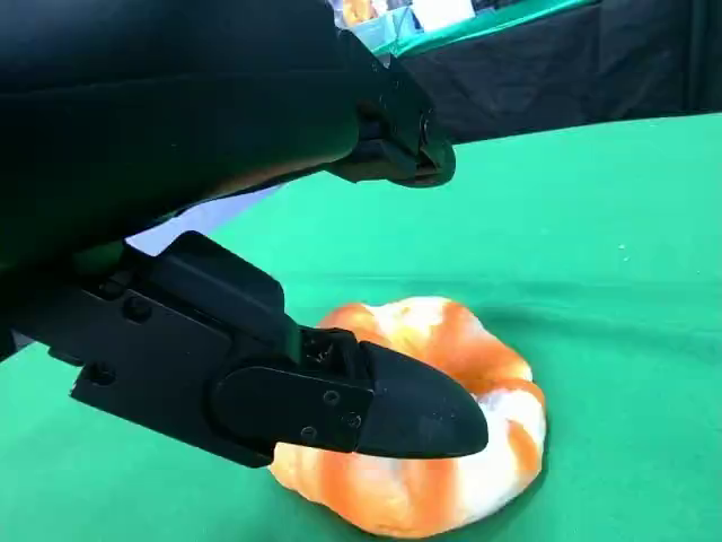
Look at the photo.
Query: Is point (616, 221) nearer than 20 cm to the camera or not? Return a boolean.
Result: false
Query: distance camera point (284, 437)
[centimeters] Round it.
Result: 9 cm
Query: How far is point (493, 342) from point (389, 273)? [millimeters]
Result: 127 mm
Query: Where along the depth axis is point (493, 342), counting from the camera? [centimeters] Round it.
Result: 18 cm
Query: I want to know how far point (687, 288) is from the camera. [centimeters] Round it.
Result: 19 cm
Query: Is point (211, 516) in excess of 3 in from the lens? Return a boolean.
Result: true
